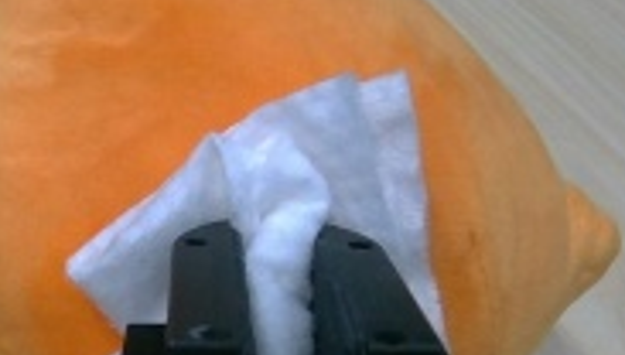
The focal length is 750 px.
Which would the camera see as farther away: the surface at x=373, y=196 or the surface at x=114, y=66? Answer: the surface at x=114, y=66
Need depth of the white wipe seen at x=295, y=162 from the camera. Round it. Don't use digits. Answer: ten centimetres
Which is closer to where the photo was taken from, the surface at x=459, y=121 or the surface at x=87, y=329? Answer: the surface at x=87, y=329
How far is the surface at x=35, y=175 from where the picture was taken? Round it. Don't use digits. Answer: ten centimetres
